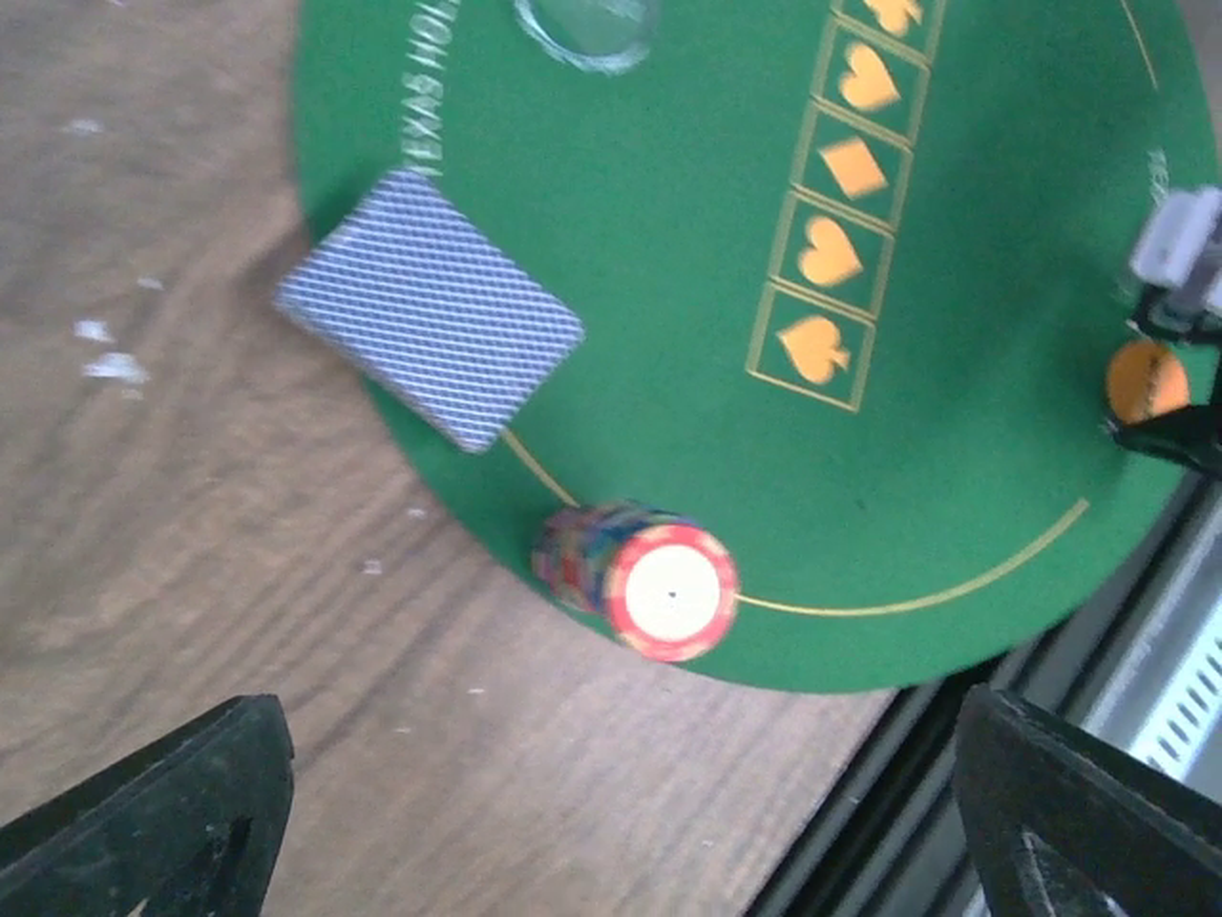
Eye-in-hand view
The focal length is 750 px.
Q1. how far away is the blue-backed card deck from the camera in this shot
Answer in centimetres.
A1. 26.2 cm

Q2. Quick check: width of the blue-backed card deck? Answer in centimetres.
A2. 8.6 cm

